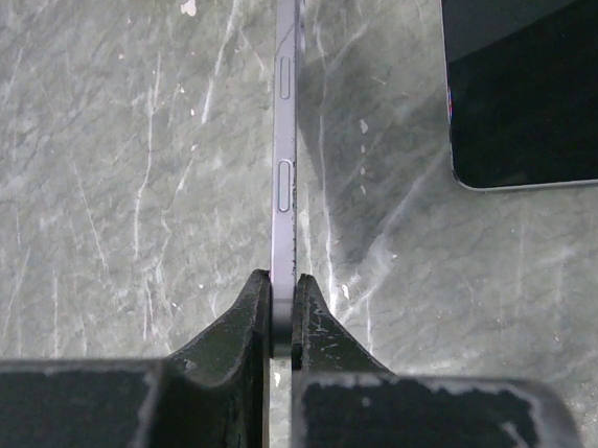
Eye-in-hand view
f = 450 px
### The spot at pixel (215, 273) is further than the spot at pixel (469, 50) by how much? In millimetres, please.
85

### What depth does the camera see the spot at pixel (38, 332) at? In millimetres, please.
367

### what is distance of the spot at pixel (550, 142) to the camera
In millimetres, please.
173

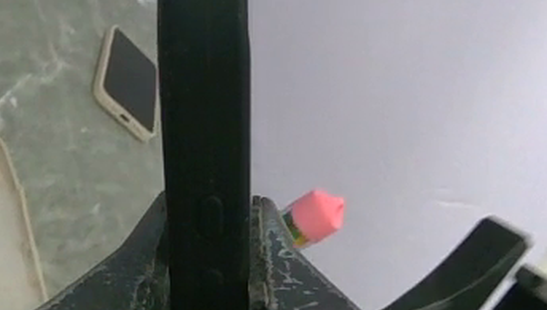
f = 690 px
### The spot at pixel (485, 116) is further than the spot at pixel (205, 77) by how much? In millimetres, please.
691

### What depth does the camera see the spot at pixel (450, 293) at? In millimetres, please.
276

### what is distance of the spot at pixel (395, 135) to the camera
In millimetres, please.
809

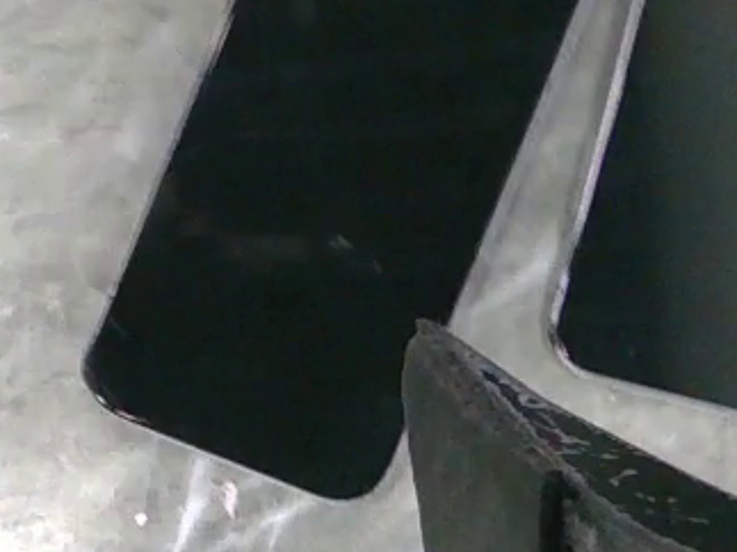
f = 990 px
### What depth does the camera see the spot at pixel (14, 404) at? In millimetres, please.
210

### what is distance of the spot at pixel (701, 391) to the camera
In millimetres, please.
226

